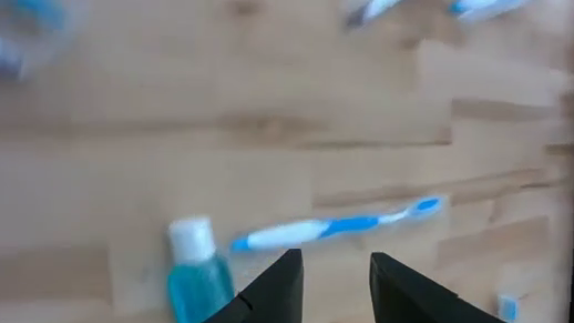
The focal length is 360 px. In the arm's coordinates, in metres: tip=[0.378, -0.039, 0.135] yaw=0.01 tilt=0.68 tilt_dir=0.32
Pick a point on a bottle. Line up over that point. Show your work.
Bottle: at (202, 289)
Where the gripper would land: (192, 210)
Error right in the image ~ -0.003 m
Error up in the image ~ -0.041 m
Image right, in the arm's axes = (cos(yaw), sin(yaw)) = (cos(0.01), sin(0.01)) = (1.000, 0.010)
Image up, in the arm's axes = (-sin(yaw), cos(yaw)) = (-0.010, 1.000)
Move = error right * image right + error up * image up = -0.003 * (1.000, 0.010) + (-0.041) * (-0.010, 1.000) = (-0.003, -0.041) m
New position = tip + move = (0.378, -0.039) + (-0.003, -0.041) = (0.375, -0.080) m
Length of the move = sqrt((-0.003)**2 + (-0.041)**2) = 0.041 m
Lined up already (within 0.02 m)? 0.041 >= 0.02, so no
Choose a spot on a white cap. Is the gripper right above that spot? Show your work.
White cap: at (192, 239)
Where the gripper would land: (192, 210)
Error right in the image ~ -0.007 m
Error up in the image ~ -0.012 m
Image right, in the arm's axes = (cos(yaw), sin(yaw)) = (cos(0.01), sin(0.01)) = (1.000, 0.010)
Image up, in the arm's axes = (-sin(yaw), cos(yaw)) = (-0.010, 1.000)
Move = error right * image right + error up * image up = -0.007 * (1.000, 0.010) + (-0.012) * (-0.010, 1.000) = (-0.007, -0.012) m
New position = tip + move = (0.378, -0.039) + (-0.007, -0.012) = (0.371, -0.051) m
Length of the move = sqrt((-0.007)**2 + (-0.012)**2) = 0.014 m
Lined up (within 0.02 m)? 0.014 < 0.02, so yes
